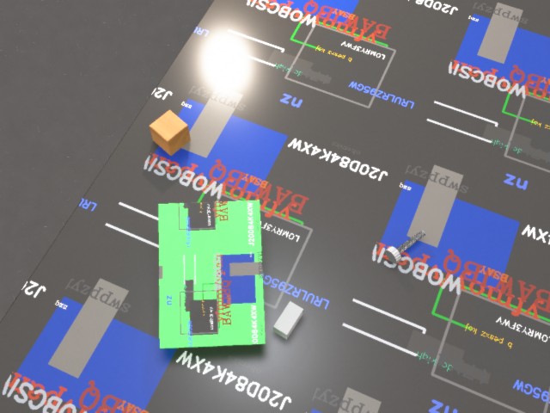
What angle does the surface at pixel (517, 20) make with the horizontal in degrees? 0 degrees
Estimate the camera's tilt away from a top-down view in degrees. 28 degrees
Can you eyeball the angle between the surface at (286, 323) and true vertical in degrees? 89 degrees
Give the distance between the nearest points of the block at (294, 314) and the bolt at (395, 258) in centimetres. 15.0 cm
